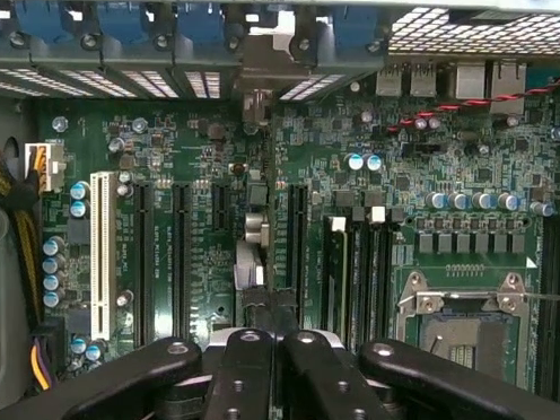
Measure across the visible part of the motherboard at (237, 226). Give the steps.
Actual span ~ 27.6 cm
Opposite edges: (42, 220), (547, 236)
Span in the image = sqrt((547 - 42)**2 + (236 - 220)**2) = 505 px
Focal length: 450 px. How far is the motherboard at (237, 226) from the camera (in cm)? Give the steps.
Distance from the camera = focal length * actual span / span in the image = 450 * 27.6 / 505 = 24.6 cm
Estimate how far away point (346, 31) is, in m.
0.12
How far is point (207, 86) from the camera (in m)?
0.18
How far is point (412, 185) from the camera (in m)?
0.24
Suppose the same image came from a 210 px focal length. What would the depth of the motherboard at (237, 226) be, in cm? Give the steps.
Distance from the camera = focal length * actual span / span in the image = 210 * 27.6 / 505 = 11.5 cm
